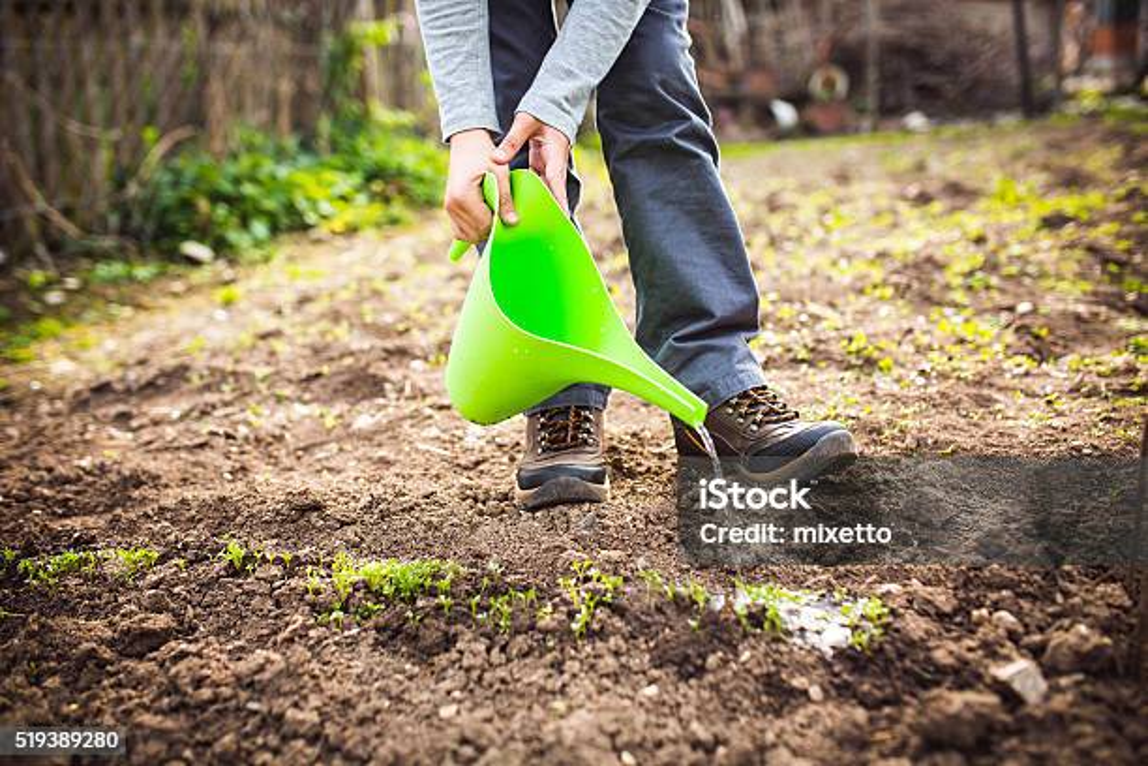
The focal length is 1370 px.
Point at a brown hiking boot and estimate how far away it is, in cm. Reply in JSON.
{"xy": [770, 440], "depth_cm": 173.9}
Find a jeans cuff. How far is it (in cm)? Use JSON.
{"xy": [574, 398], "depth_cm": 184.2}
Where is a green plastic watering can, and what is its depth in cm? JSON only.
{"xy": [544, 320], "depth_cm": 175.1}
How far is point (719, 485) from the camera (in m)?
1.78
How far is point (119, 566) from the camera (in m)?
1.75
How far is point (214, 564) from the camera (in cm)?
174.1
